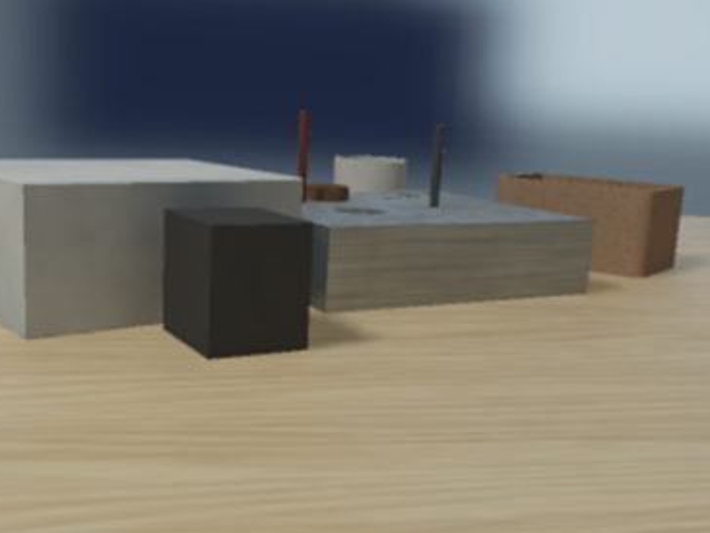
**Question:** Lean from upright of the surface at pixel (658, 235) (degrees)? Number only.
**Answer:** 0

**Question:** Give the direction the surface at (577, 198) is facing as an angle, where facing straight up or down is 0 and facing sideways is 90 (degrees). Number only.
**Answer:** 90

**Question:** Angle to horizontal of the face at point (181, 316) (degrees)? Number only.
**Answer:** 90

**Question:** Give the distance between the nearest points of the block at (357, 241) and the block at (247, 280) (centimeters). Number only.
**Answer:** 3.9

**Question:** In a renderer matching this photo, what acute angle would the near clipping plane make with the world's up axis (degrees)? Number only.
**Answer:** 10

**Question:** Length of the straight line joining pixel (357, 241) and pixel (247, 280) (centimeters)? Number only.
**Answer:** 9.9

